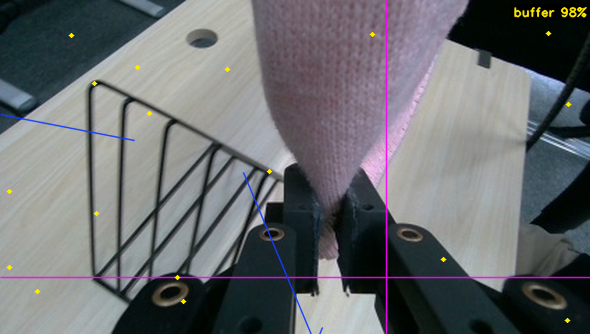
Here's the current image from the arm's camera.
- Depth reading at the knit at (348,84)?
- Depth: 6.6 cm.
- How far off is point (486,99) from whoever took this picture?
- Approximately 48.0 cm.
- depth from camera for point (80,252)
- Roughly 30.0 cm from the viewpoint.
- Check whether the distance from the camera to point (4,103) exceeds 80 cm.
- Yes.
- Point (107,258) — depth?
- Looks like 30.0 cm.
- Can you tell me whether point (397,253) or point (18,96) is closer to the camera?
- Closer: point (397,253)
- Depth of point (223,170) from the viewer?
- That's 36.2 cm.
